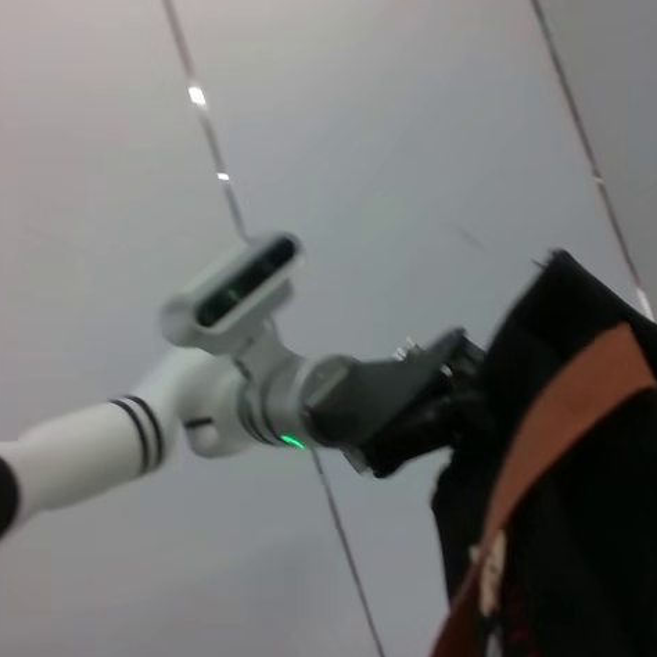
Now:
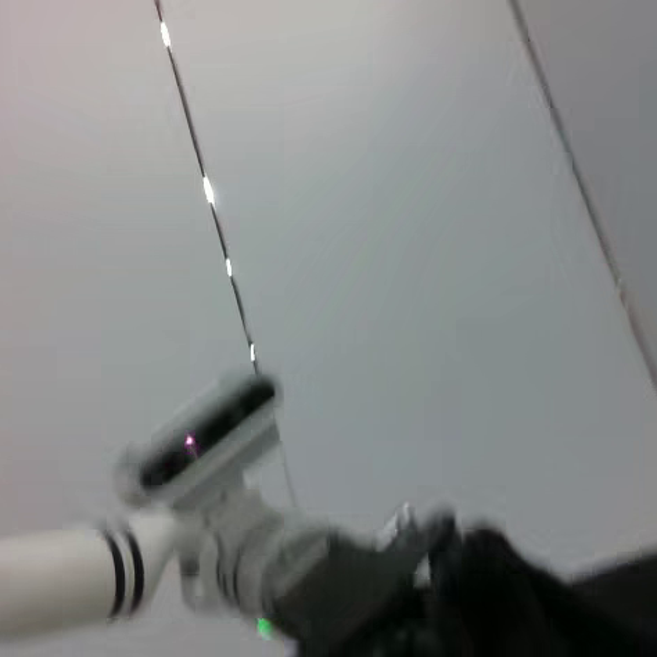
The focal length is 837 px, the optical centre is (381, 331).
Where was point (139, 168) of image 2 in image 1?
[129, 80]
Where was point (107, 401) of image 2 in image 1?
[116, 308]
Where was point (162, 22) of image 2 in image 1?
out of view
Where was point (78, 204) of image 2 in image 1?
[73, 118]
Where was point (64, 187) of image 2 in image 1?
[58, 102]
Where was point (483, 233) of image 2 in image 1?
[466, 136]
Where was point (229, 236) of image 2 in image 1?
[222, 146]
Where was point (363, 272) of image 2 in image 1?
[353, 178]
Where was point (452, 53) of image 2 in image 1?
out of view
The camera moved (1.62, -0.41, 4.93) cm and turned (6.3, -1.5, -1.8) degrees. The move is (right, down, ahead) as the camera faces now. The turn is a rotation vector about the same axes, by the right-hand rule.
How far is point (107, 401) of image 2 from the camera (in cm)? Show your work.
Match in image 1: (116, 308)
Lens distortion: small
Corrected for the turn = (116, 308) rotated by (-6.3, 1.5, 1.8) degrees = (139, 392)
Parallax in x = 139 - 107 = 32 px
Pixels from centre = 139 - 381 = -242 px
Depth = (focal length * move right - pixels from centre * move ahead) / parallax = (837 * 1.62 - (-242) * 4.93) / 32 = (1355.94 - (-1193.06)) / 32 = 2549 / 32 = 79.7 cm
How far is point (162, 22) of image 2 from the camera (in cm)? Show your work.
Match in image 1: out of view, so can't triangulate
Depth ~ 90.1 cm
